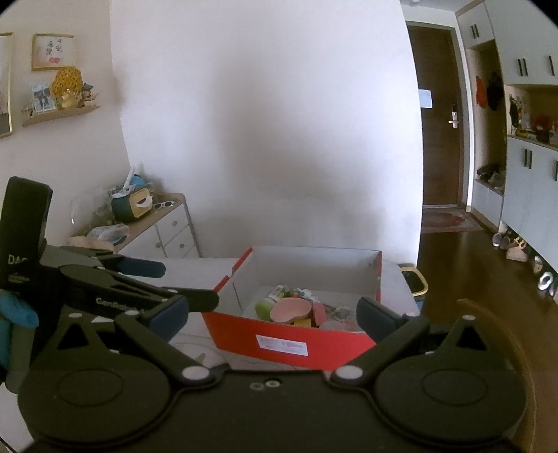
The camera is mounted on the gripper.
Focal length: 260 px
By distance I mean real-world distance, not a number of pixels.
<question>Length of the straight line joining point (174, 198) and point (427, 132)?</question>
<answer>2.38 m.</answer>
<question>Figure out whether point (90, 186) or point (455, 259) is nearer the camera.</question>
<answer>Point (90, 186).</answer>
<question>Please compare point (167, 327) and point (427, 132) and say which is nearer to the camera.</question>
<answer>Point (167, 327).</answer>
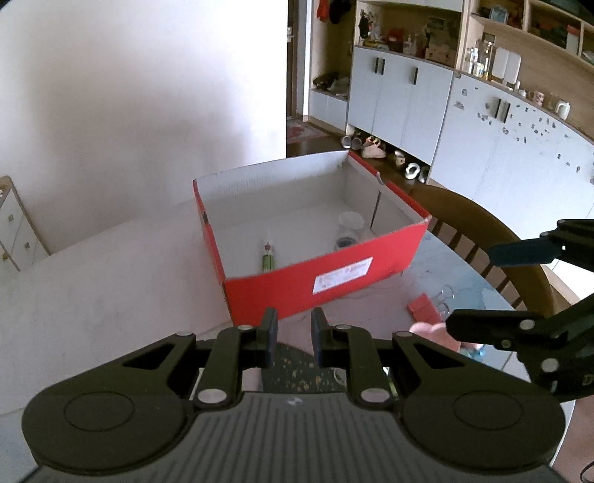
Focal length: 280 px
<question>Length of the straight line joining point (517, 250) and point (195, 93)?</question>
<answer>1.10 m.</answer>
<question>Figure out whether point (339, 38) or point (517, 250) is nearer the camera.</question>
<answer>Point (517, 250).</answer>
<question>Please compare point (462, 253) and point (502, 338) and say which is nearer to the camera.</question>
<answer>Point (502, 338).</answer>
